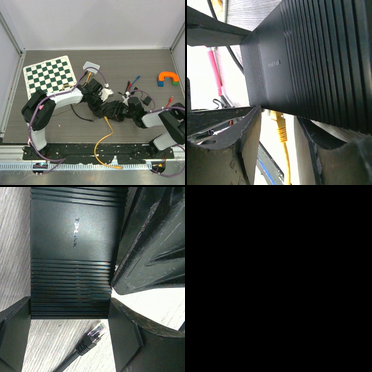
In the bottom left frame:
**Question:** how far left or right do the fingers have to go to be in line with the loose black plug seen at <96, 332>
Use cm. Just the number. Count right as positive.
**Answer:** 2.9

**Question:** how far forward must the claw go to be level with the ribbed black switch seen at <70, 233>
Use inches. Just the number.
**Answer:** 0.7

